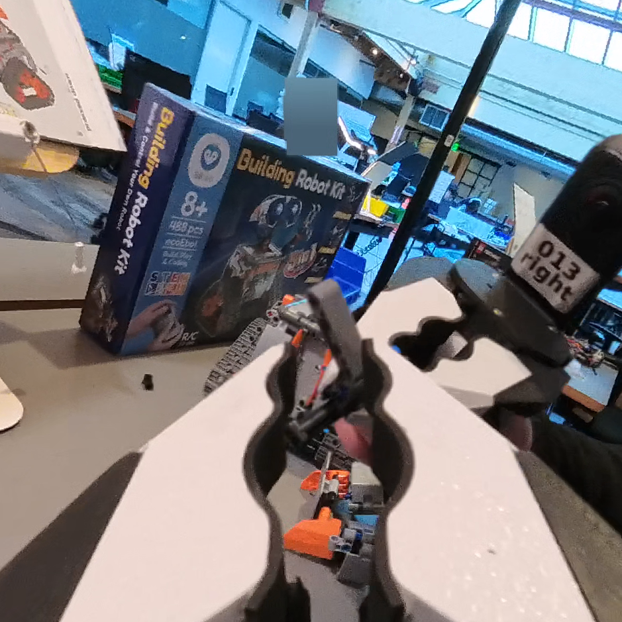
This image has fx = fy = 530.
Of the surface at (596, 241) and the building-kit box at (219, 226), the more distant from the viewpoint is the building-kit box at (219, 226).
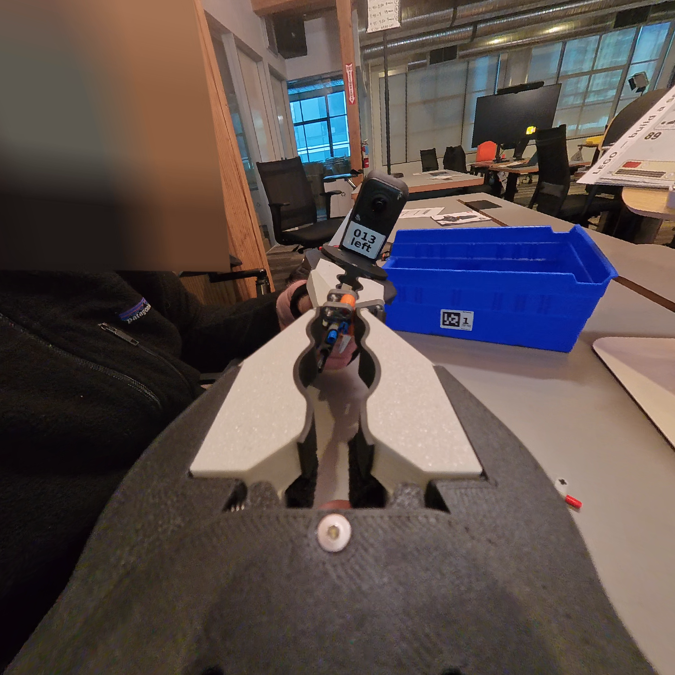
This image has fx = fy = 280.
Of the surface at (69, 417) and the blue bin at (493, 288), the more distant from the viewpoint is the blue bin at (493, 288).
